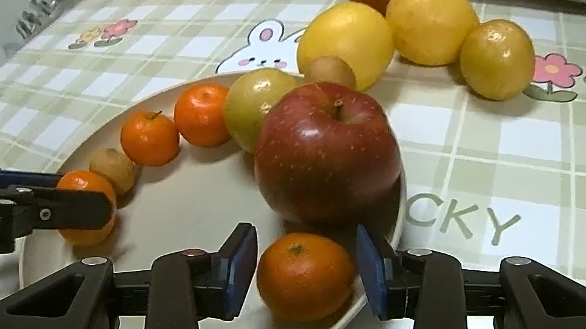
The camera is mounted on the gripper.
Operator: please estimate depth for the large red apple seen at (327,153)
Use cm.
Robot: Approx. 17 cm
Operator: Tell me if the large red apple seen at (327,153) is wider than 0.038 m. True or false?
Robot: True
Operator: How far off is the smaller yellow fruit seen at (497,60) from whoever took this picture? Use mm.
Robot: Approx. 239 mm
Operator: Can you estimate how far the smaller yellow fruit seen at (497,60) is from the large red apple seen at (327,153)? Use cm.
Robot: Approx. 13 cm
